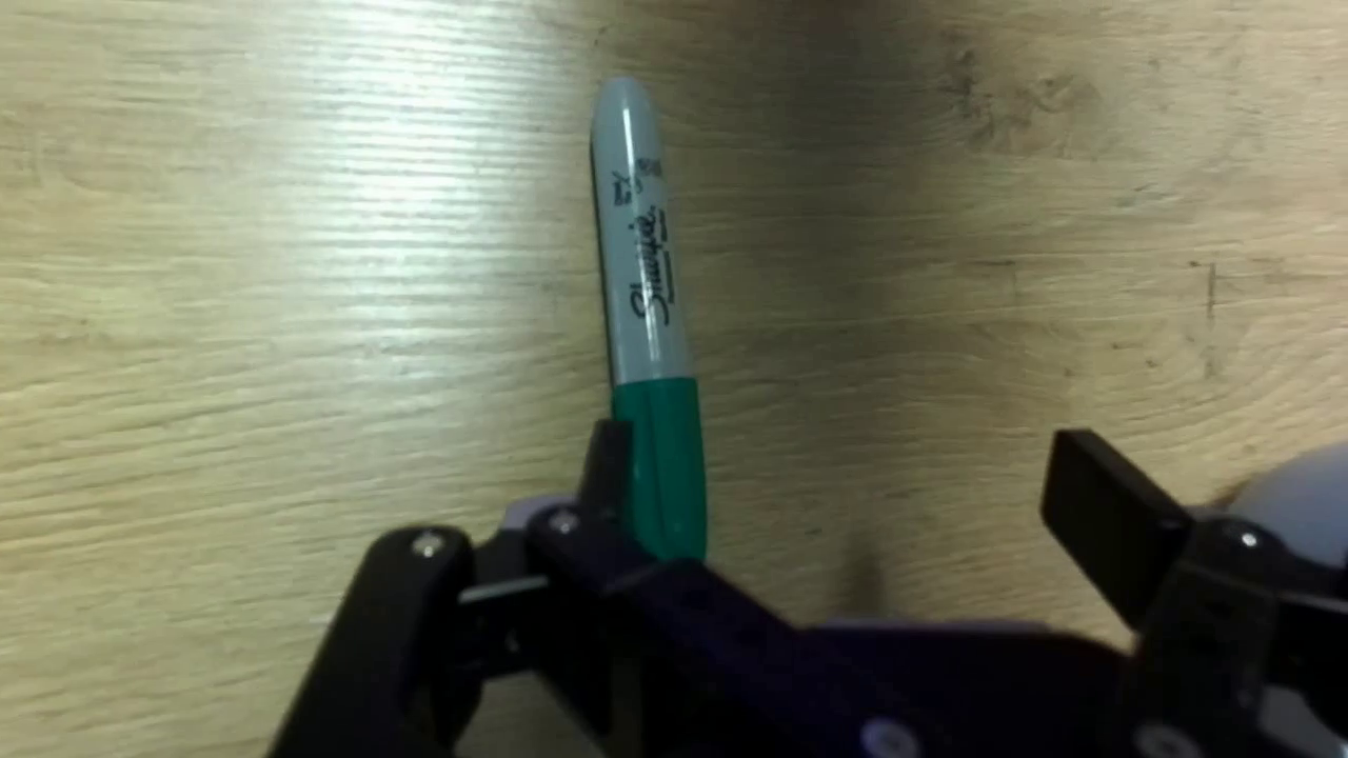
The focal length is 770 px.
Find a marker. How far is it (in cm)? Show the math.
Pixel: (643, 293)
Edge pixels: (607, 323), (683, 316)
Span in the image = √((683 - 607)² + (323 - 316)²) = 76 px
Real span ≈ 2.1 cm
Distance from the camera = focal length × real span / span in the image = 770 × 2.1 / 76 = 21.3 cm
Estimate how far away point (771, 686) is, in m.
0.076
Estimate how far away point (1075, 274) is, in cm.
27.0
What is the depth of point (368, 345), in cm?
20.1
